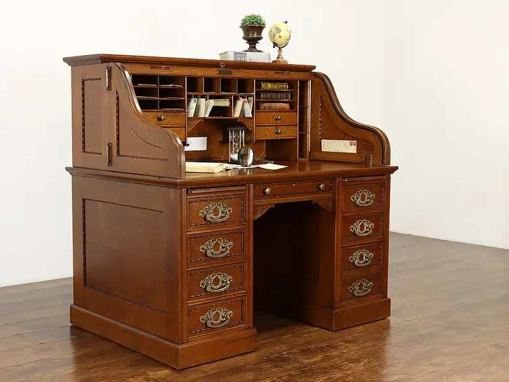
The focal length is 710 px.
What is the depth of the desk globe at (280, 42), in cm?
401.6
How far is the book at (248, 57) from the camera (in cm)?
380.9
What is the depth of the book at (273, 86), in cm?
391.0
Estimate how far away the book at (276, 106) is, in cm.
389.7
